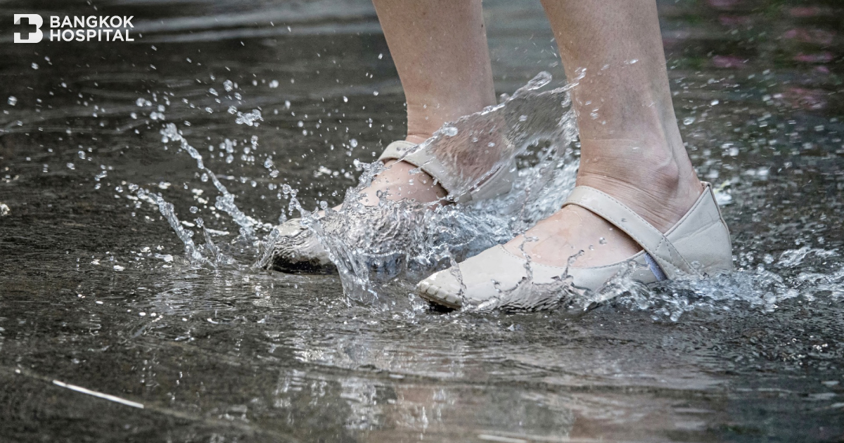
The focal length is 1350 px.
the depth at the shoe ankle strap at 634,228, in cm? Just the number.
100
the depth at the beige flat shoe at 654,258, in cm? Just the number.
100
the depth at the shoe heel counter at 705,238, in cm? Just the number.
102
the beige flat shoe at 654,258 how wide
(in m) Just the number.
0.08
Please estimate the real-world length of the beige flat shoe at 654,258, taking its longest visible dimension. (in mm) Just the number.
234
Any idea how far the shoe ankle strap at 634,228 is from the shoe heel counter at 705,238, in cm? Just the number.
6
